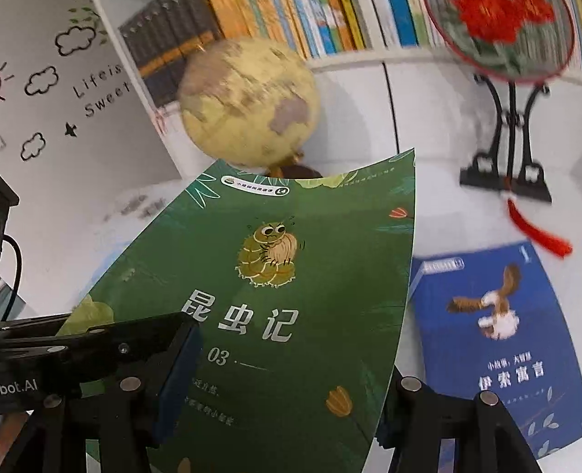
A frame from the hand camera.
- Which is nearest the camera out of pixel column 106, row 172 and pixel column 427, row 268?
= pixel column 427, row 268
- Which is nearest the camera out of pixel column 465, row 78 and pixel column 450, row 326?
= pixel column 450, row 326
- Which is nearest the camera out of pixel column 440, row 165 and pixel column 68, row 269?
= pixel column 440, row 165
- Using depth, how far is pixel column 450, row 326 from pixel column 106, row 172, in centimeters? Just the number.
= 185.9
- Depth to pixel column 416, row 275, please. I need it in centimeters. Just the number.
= 26.3
